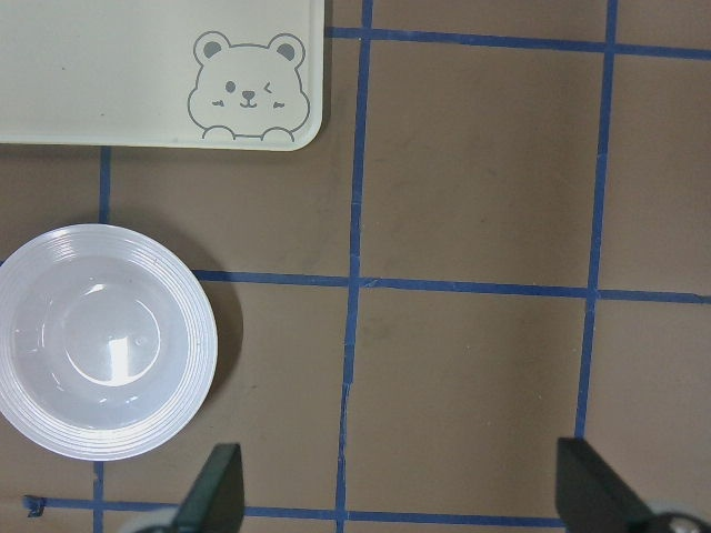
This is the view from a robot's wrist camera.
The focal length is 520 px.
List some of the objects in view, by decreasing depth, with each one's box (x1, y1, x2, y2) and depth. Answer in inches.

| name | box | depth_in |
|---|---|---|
| white plastic plate | [0, 224, 217, 461] | 19.9 |
| white bear tray | [0, 0, 324, 150] | 19.4 |

